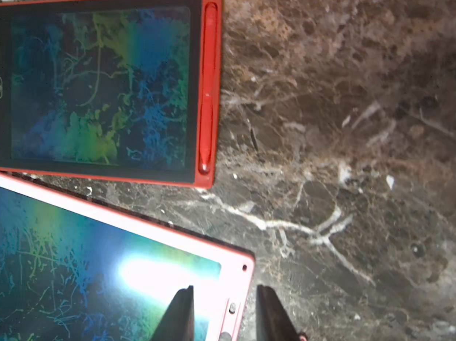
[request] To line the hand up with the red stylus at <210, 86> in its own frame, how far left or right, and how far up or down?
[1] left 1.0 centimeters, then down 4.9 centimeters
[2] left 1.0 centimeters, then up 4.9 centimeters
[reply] 2
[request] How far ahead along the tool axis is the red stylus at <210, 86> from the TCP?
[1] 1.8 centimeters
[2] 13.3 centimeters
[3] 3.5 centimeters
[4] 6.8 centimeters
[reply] 2
